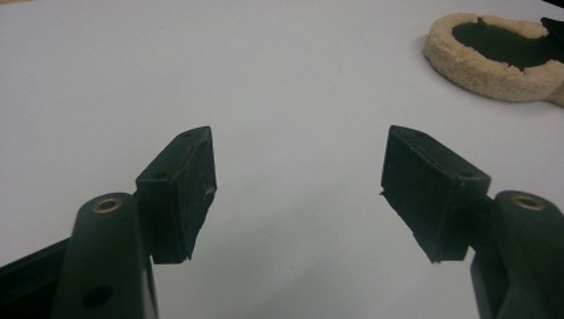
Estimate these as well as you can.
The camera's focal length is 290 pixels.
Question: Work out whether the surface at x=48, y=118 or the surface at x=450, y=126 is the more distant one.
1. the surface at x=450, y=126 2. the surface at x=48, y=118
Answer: 1. the surface at x=450, y=126

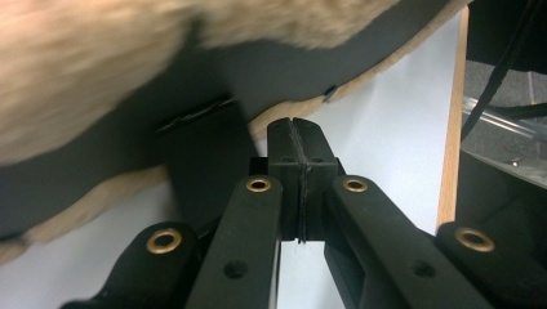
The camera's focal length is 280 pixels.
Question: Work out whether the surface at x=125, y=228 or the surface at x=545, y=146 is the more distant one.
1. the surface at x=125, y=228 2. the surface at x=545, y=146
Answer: 2. the surface at x=545, y=146

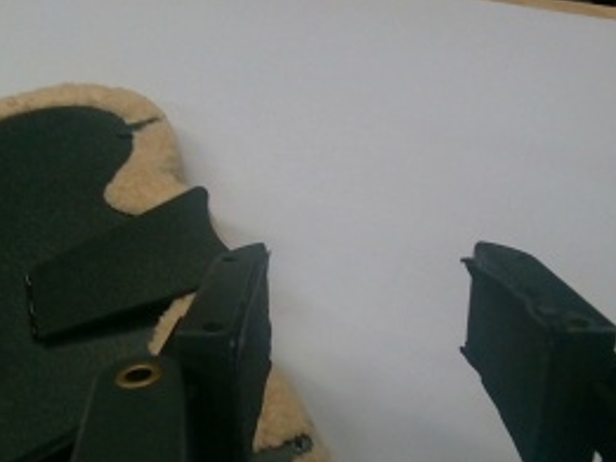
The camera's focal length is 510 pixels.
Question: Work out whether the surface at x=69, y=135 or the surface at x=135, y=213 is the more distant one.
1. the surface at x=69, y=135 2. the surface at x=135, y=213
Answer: 1. the surface at x=69, y=135

